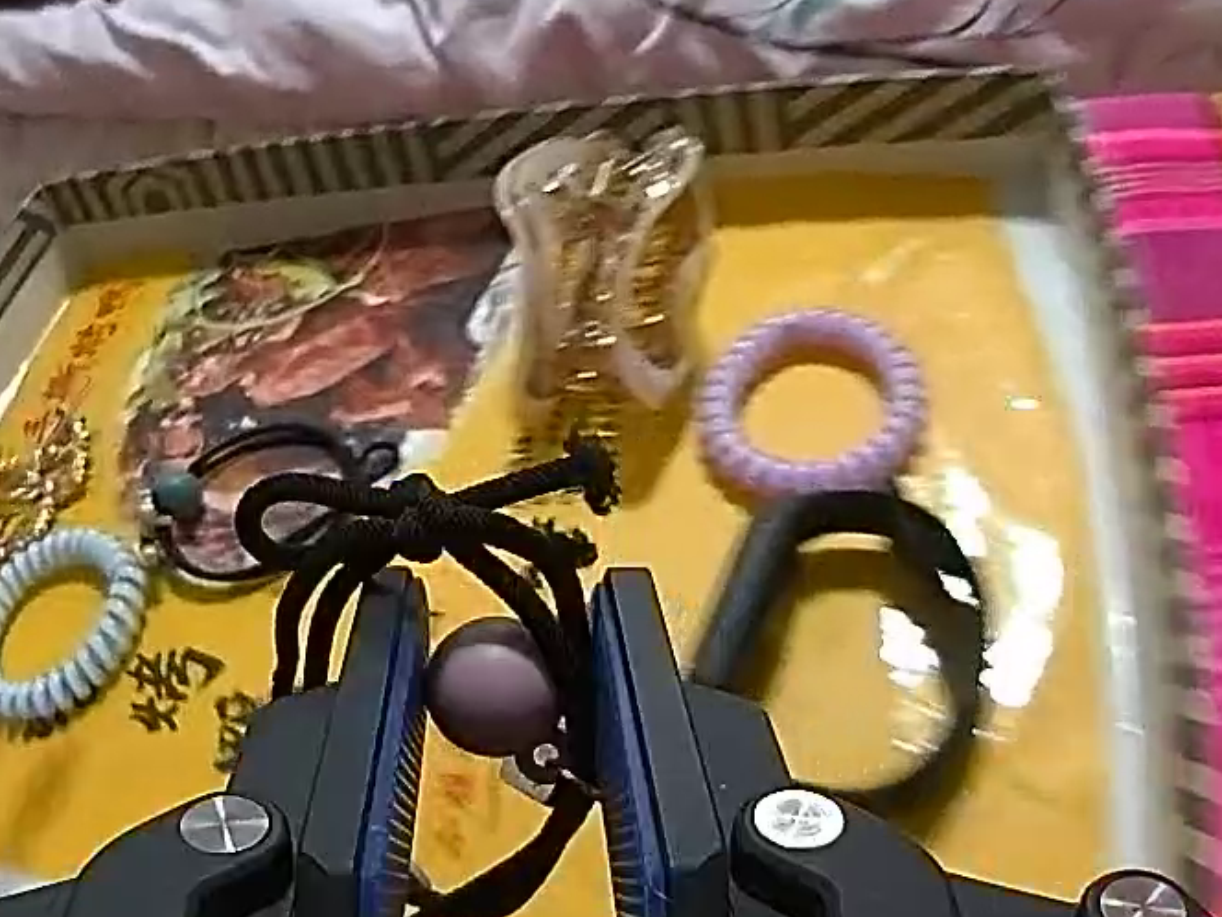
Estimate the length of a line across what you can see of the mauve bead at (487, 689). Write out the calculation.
True span: about 1.5 cm
Edges: (460, 628), (518, 756)
Span in pixels = sqrt((518 - 460)^2 + (756 - 628)^2) = 141 px
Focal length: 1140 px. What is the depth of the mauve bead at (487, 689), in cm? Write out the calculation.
Distance = focal length * true span / span in pixels = 1140 * 1.5 / 141 = 12.1 cm
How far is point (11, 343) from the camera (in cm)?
35.2
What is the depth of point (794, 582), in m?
0.219
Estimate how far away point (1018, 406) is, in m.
0.234
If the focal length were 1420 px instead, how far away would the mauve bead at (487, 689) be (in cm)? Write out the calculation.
Distance = focal length * true span / span in pixels = 1420 * 1.5 / 141 = 15.1 cm
